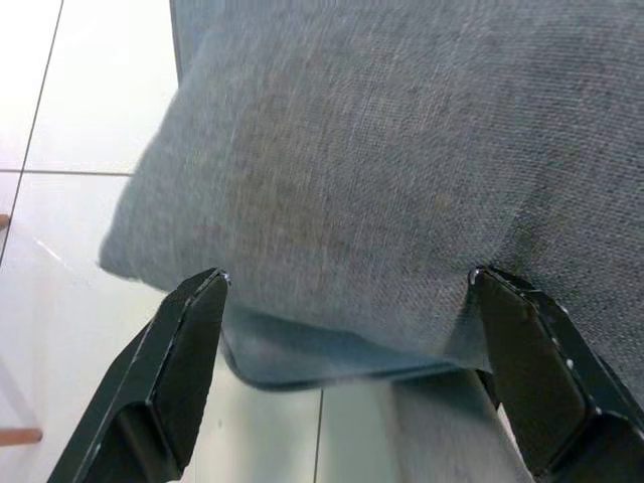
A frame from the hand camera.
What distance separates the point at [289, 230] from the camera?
118 mm.

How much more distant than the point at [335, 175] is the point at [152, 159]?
48 mm.

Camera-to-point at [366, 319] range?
119 mm.

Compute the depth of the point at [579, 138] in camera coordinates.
94 mm.

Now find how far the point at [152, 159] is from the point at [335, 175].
86 mm.

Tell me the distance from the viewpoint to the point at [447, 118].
103 mm.

